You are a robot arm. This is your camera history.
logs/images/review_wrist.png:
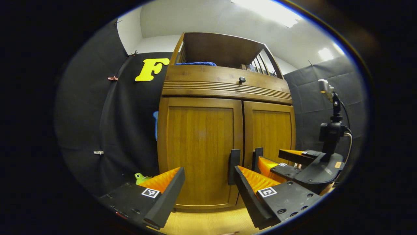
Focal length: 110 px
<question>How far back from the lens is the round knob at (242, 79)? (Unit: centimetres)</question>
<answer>34 centimeters</answer>
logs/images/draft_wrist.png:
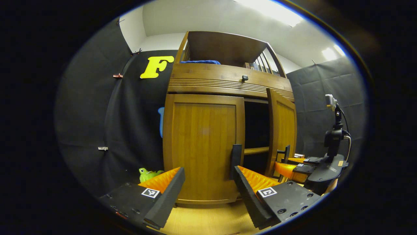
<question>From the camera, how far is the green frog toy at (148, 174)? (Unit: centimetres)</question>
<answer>37 centimeters</answer>
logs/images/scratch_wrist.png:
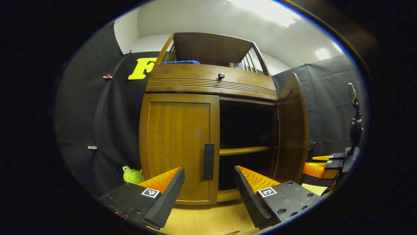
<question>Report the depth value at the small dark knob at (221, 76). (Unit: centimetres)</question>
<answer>36 centimeters</answer>
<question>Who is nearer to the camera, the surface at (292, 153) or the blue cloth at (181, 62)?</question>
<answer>The surface at (292, 153)</answer>
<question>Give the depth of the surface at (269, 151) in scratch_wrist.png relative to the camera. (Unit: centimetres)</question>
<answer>43 centimeters</answer>
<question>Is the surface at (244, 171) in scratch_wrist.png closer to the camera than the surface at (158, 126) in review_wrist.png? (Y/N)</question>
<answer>Y</answer>
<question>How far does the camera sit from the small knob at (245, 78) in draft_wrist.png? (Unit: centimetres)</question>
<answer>35 centimeters</answer>
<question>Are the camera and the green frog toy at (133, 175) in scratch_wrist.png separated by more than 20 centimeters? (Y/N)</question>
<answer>Y</answer>
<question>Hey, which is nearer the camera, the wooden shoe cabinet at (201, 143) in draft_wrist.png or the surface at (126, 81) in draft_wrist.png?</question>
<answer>The wooden shoe cabinet at (201, 143) in draft_wrist.png</answer>
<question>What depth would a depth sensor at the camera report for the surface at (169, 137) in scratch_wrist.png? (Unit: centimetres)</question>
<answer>32 centimeters</answer>
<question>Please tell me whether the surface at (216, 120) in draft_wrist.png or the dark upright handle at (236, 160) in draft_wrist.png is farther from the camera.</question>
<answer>The surface at (216, 120) in draft_wrist.png</answer>
